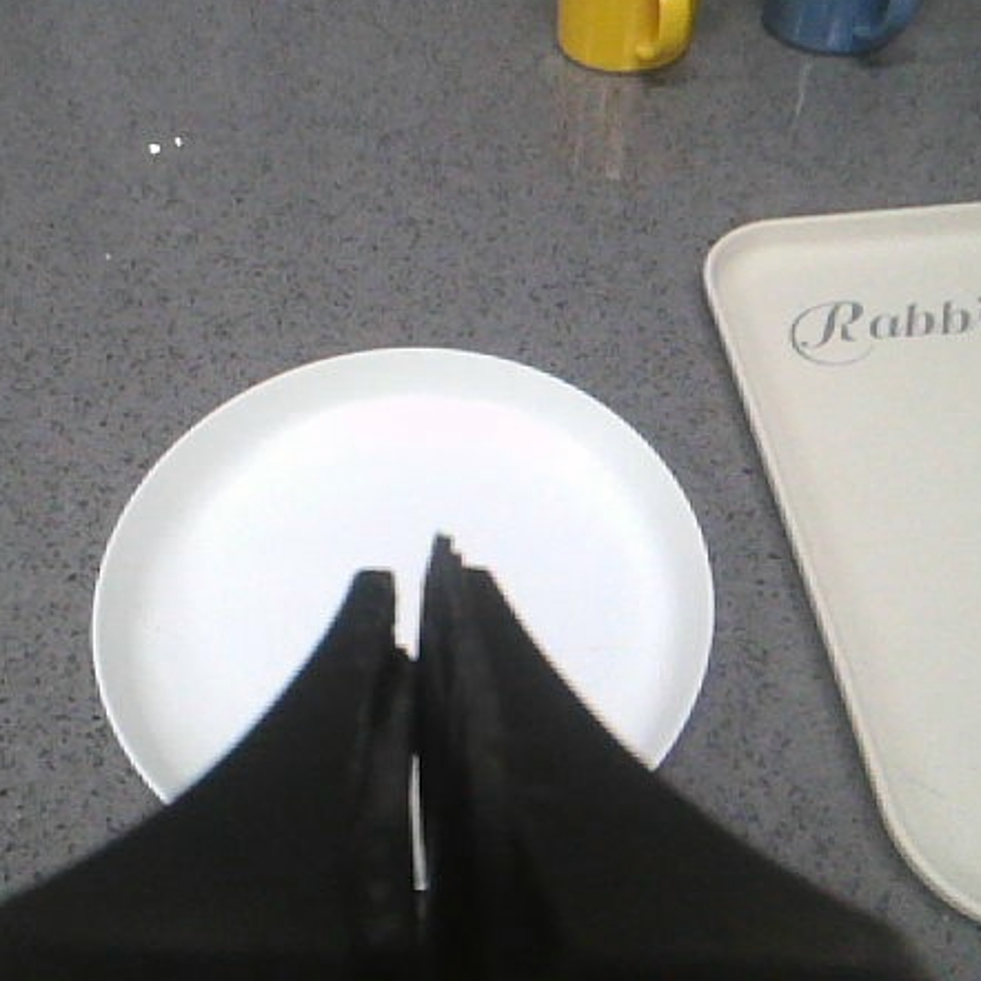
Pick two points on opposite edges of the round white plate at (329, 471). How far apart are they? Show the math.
Actual size ≈ 18.5 cm
Edge pixels: (98, 587), (702, 543)
Size in pixels = sqrt((702 - 98)^2 + (587 - 543)^2) = 606 px
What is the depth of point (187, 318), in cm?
43.6
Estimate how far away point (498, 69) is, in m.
0.544
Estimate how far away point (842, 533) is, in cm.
34.6
